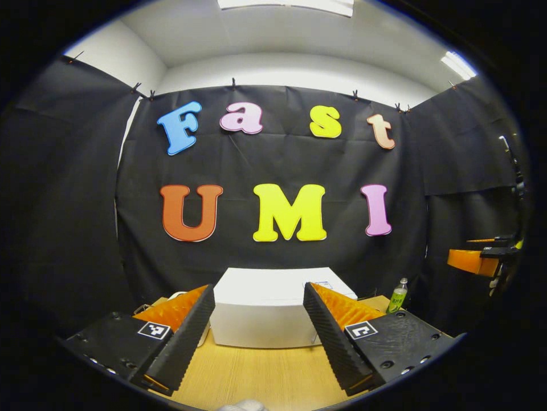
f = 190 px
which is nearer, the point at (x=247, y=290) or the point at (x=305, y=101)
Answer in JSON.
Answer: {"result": "point at (x=247, y=290)"}
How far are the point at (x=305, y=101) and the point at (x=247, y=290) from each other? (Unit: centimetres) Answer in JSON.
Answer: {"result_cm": 111.2}
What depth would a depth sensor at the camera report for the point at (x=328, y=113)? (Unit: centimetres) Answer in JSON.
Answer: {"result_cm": 92.3}
